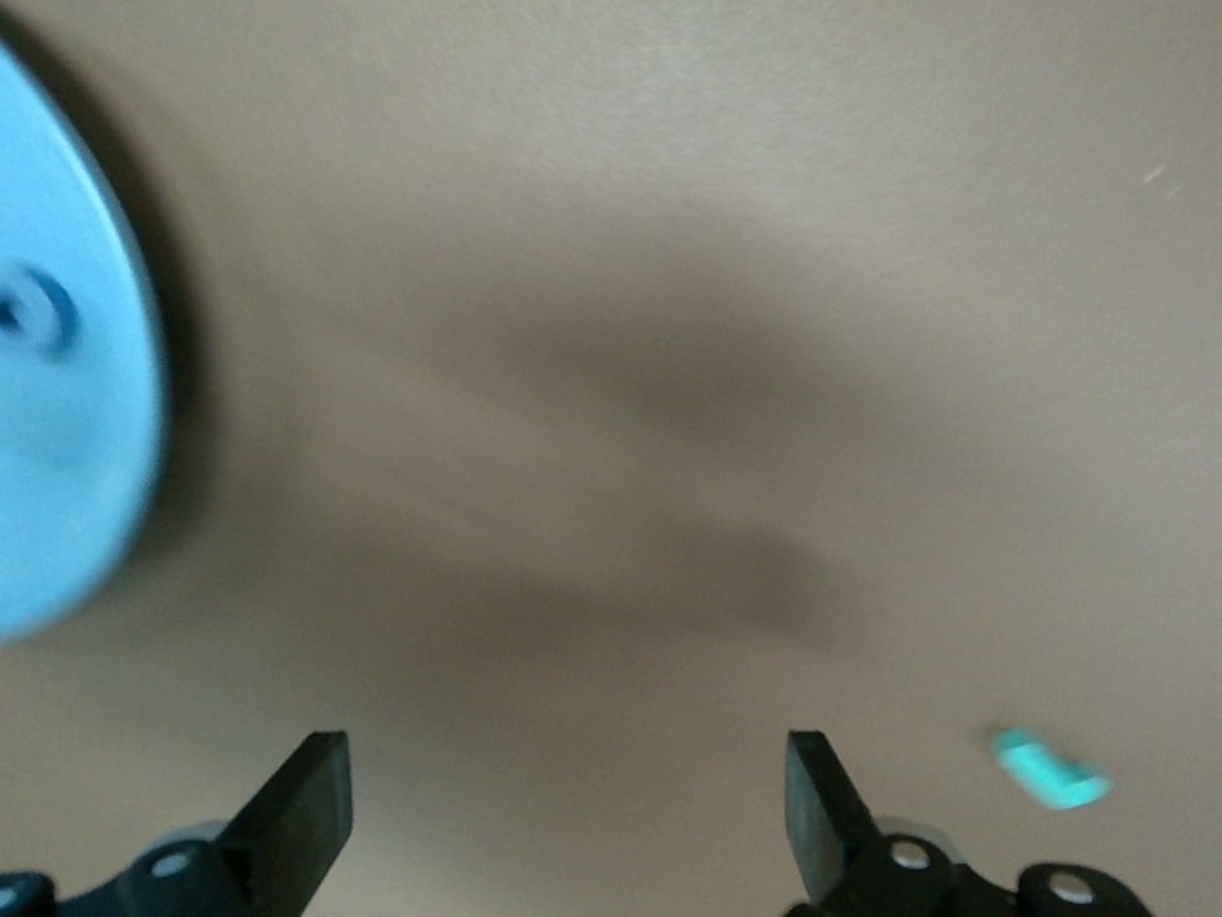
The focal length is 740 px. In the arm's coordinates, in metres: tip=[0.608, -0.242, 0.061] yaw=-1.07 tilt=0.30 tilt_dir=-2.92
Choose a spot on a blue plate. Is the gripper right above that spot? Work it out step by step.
Blue plate: at (83, 358)
Spot straight below the gripper: (601, 588)
Gap right in the image ≈ -0.143 m
Gap up in the image ≈ 0.075 m
Image right, in the arm's axes = (cos(yaw), sin(yaw)) = (cos(-1.07), sin(-1.07)) = (0.480, -0.877)
Image up, in the arm's axes = (-sin(yaw), cos(yaw)) = (0.877, 0.480)
Move = gap right · image right + gap up · image up = -0.143 · (0.480, -0.877) + 0.075 · (0.877, 0.480) = (-0.003, 0.161) m
New position = tip + move = (0.608, -0.242) + (-0.003, 0.161) = (0.605, -0.081) m
Distance to move = √((-0.003)² + 0.161²) = 0.161 m
Lined up (within 0.02 m)? 0.161 ≥ 0.02, so no
